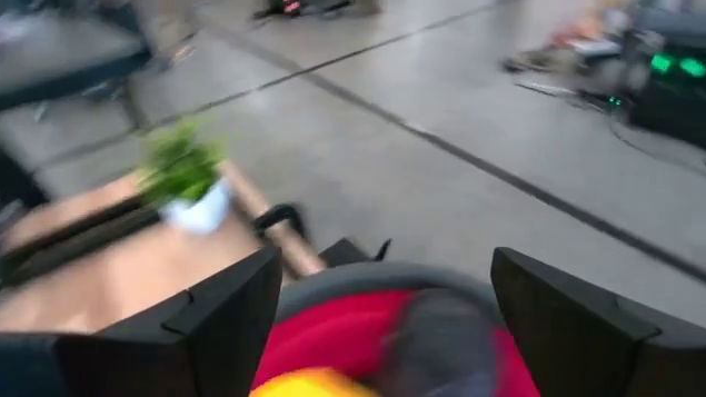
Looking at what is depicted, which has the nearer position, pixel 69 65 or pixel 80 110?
pixel 69 65

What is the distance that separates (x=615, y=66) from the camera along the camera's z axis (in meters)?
2.442

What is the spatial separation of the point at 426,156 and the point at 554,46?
5.705ft

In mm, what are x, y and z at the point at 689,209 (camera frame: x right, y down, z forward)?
(1417, 46, 1504)

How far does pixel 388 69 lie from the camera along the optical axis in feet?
9.368

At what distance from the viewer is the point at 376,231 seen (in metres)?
1.568

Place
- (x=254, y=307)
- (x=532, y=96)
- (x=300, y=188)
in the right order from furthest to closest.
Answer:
(x=532, y=96)
(x=300, y=188)
(x=254, y=307)

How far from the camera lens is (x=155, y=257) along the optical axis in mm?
509

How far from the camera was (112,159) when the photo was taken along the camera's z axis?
2243 mm

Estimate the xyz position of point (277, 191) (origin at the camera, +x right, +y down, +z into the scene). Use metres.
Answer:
(-0.381, -0.033, 1.838)

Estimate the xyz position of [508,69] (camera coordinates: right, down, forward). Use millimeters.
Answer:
(1145, -949, 2660)

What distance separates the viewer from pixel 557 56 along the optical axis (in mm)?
2736

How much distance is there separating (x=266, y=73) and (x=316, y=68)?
1.361 ft

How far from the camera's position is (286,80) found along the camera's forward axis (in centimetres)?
287.0

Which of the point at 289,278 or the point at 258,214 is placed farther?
the point at 258,214

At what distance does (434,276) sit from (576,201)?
1697 mm

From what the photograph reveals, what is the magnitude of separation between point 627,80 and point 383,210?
1.772 meters

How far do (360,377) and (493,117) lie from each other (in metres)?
2.247

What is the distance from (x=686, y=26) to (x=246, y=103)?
2577 mm

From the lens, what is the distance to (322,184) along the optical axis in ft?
6.072

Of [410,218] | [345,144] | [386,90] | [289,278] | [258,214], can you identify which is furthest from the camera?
[386,90]

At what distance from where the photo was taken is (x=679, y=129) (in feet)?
6.257

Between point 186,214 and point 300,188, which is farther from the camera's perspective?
point 300,188
